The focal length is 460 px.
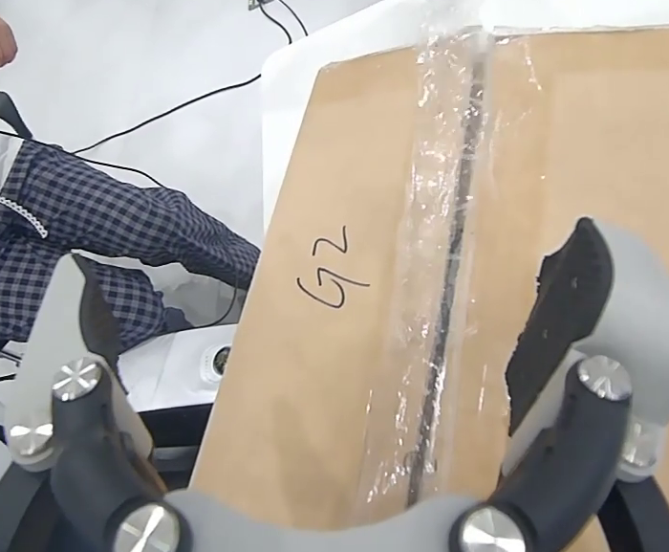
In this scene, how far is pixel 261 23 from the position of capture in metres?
1.633

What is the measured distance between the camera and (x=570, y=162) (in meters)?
0.210

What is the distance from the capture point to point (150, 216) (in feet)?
2.706

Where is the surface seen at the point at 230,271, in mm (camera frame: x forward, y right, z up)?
(988, -231, 9)

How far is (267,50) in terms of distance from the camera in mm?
1553

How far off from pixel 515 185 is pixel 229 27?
1.826 m

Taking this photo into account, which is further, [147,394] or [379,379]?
[147,394]

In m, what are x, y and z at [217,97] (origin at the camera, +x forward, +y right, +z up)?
(1.556, -0.427, 0.627)

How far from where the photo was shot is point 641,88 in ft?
0.681

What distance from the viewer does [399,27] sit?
516 millimetres

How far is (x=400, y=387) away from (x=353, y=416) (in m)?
0.026

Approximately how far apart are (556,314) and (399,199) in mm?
169

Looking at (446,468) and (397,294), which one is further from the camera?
(397,294)

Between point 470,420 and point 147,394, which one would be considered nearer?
point 470,420

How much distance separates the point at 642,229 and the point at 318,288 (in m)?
0.157

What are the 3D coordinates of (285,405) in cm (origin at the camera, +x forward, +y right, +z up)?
(23.3, -2.6, -6.4)

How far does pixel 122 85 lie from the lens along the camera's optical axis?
181.7cm

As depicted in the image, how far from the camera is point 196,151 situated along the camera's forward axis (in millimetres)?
1491

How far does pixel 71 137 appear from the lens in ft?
5.968

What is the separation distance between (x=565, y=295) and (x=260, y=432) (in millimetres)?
182

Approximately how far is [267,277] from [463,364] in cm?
12.2

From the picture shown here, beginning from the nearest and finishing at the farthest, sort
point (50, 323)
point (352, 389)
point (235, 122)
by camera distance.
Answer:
point (50, 323)
point (352, 389)
point (235, 122)

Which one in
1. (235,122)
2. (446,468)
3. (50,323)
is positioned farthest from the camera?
(235,122)
